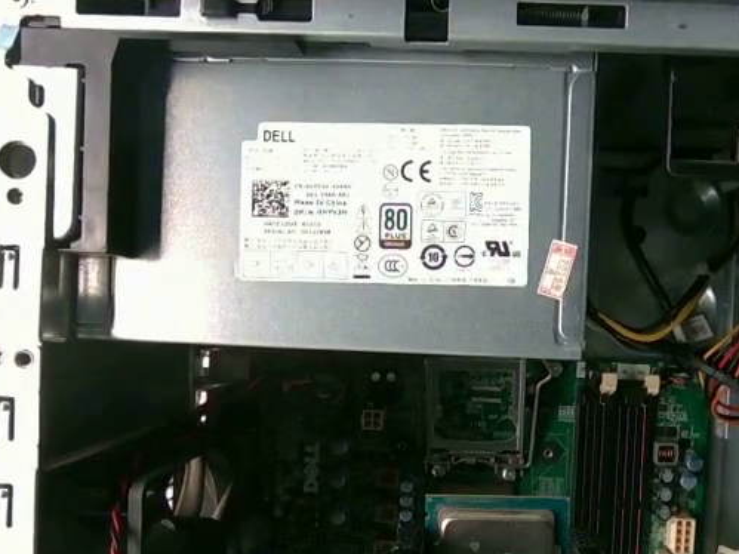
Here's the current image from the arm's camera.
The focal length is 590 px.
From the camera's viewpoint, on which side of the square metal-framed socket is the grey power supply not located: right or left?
right

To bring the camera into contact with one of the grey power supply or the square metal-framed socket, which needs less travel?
the grey power supply

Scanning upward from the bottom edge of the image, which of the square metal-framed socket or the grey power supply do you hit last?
the grey power supply

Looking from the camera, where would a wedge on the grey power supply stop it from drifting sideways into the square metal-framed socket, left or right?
right

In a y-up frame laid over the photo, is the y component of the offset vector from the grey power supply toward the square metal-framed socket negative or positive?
negative

